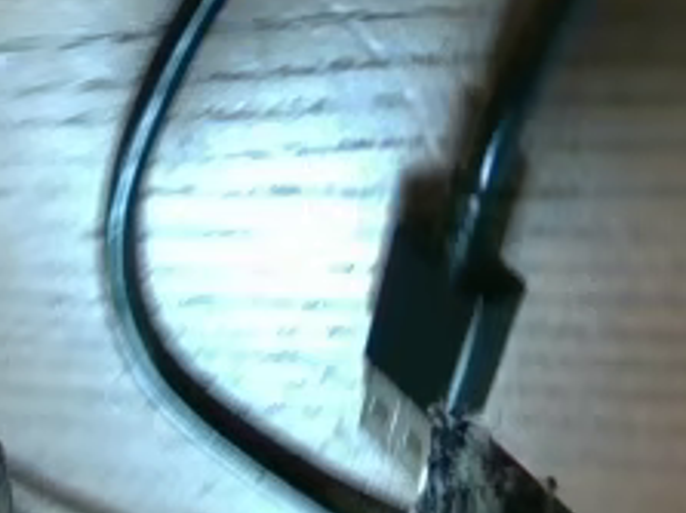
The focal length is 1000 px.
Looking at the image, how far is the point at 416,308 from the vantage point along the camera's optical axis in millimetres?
126

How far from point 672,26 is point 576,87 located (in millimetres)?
11

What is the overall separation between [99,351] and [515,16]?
70 mm

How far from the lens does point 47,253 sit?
124 millimetres

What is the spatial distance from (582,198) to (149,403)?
64 millimetres

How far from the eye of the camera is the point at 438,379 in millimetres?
132

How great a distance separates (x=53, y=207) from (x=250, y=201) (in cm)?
2.5

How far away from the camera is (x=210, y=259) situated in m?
0.124

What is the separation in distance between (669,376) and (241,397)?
5.4 cm

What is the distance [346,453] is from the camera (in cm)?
14.2

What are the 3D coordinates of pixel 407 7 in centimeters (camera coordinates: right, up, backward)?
(0.6, 2.6, -10.4)

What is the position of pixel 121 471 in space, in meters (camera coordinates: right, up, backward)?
(-0.033, -0.032, -0.147)

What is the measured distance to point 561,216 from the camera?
11.8 cm

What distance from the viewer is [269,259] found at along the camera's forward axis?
0.405ft

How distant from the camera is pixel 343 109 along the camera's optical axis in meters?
0.111

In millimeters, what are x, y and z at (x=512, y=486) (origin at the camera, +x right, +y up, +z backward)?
(13, -18, -83)

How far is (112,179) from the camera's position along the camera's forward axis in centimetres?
11.7
